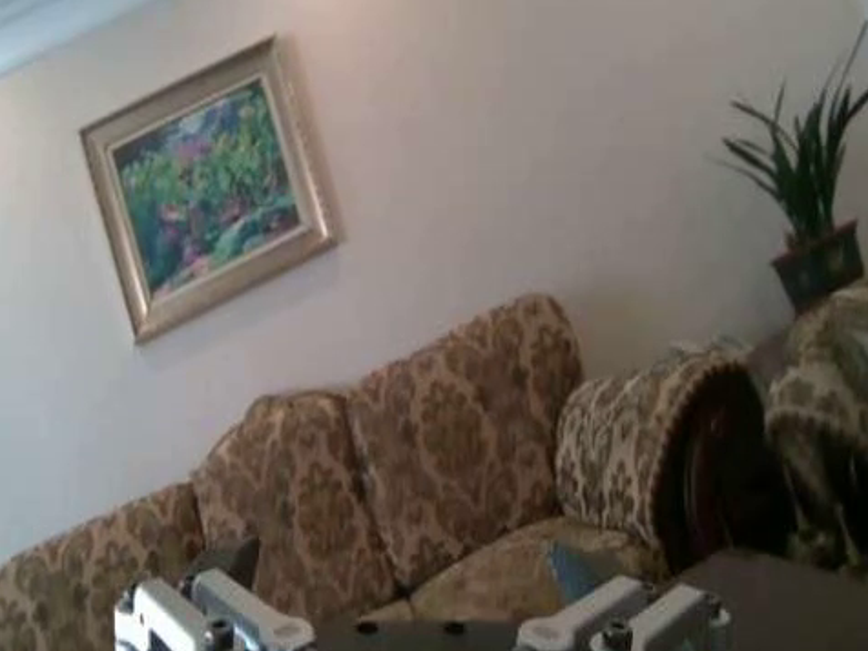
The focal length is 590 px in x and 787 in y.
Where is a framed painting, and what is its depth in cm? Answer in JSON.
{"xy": [212, 188], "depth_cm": 222.0}
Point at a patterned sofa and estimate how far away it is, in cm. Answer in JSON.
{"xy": [380, 462], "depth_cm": 184.5}
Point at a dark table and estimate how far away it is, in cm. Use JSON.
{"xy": [854, 640], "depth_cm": 57.1}
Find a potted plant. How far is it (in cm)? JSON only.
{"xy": [814, 188], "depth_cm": 199.4}
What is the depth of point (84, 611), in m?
1.794
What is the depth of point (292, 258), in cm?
221.5
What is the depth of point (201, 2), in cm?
227.8
